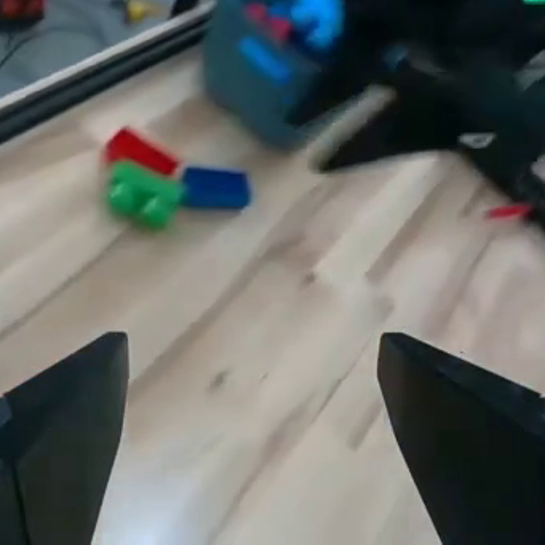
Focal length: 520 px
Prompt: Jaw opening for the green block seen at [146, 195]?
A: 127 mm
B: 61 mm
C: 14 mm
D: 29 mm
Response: B: 61 mm

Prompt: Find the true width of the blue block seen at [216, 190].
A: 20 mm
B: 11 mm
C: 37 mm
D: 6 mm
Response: C: 37 mm

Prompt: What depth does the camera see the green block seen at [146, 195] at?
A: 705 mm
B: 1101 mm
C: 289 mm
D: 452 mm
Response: D: 452 mm

